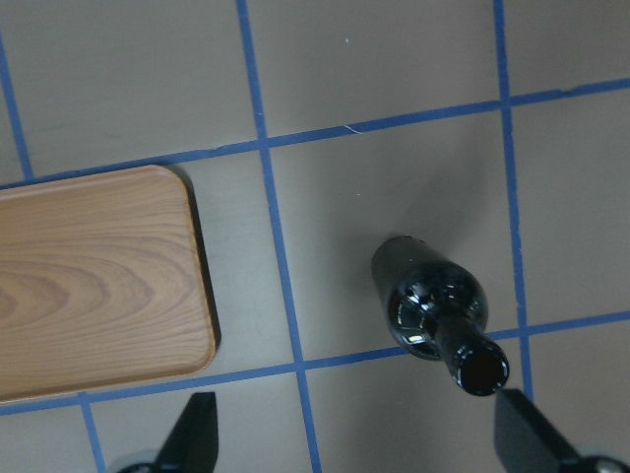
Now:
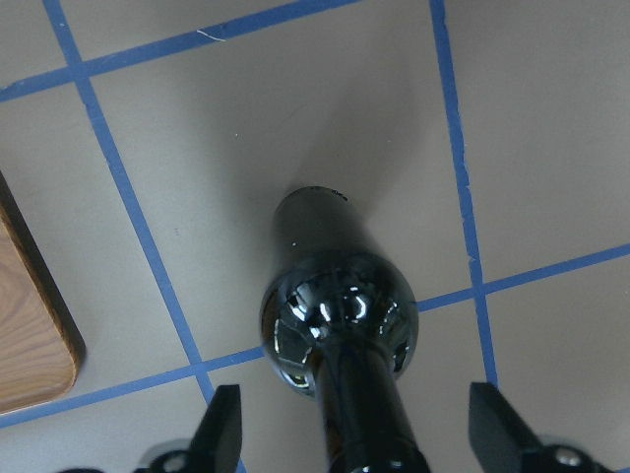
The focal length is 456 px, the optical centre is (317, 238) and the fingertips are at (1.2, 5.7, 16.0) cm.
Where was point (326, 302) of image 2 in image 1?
[432, 291]
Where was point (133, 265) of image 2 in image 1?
[268, 279]
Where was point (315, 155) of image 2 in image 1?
[409, 214]
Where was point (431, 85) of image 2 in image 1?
[498, 175]
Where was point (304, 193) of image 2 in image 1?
[400, 239]
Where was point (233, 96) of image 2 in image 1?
[361, 169]
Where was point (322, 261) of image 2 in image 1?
[427, 270]
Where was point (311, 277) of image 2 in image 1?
[421, 278]
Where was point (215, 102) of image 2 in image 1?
[348, 172]
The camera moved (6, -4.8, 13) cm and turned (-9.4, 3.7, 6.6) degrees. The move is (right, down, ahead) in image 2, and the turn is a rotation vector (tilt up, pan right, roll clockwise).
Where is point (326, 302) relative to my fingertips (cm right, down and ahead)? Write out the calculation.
Match in image 1: (432, 291)
Lens distortion: small
Without the rotation = (432, 291) rotated by (9.4, -3.7, -6.6) degrees = (402, 204)
Disparity in y = 204 - 302 = -98 px
Pixels from centre = 204 - 238 = -34 px
Depth = (focal length × move down - pixels from centre × move ahead) / disparity = (456 × (-4.8) - (-34) × 13) / (-98) = (-2188.8 - (-442)) / (-98) = -1746.8 / (-98) = 17.8 cm
Right of the camera = (x - centre x) × depth / focal length = (326 - 317) × 17.8 / 456 = 0.4 cm
Down from the camera = (y - centre y) × depth / focal length = (302 - 238) × 17.8 / 456 = 2.5 cm
From the fingertips = (right, down, depth) - fingertips = (0.4, 2.5, 17.8) - (1.2, 5.7, 16.0) = (-0.8, -3.2, 1.8) cm
Between the fingers? no
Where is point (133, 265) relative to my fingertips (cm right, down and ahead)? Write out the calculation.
Match in image 1: (268, 279)
Lens distortion: small
Without the rotation = (268, 279) rotated by (9.4, -3.7, -6.6) degrees = (239, 211)
Disparity in x = 239 - 133 = 106 px
Pixels from centre = 239 - 317 = -78 px
Depth = (focal length × move right - pixels from centre × move ahead) / disparity = (456 × 6 - (-78) × 13) / 106 = (2736 - (-1014)) / 106 = 3750 / 106 = 35.4 cm
Right of the camera = (x - centre x) × depth / focal length = (133 - 317) × 35.4 / 456 = -14.3 cm
Down from the camera = (y - centre y) × depth / focal length = (265 - 238) × 35.4 / 456 = 2.1 cm
From the fingertips = (right, down, depth) - fingertips = (-14.3, 2.1, 35.4) - (1.2, 5.7, 16.0) = (-15.5, -3.6, 19.4) cm
Between the fingers? no
